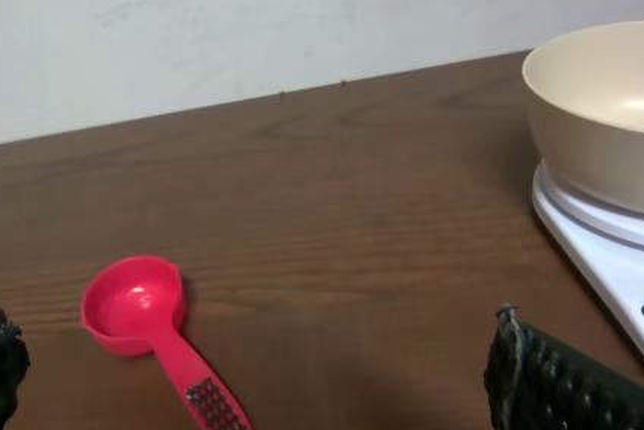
Q1. Poking the scoop at <132, 303> so it moves away from the image's vertical centre line: left or right side?
A1. right

Q2. In a right-to-left scan of the image, is the scoop at <132, 303> met before or after the midpoint?
A2. after

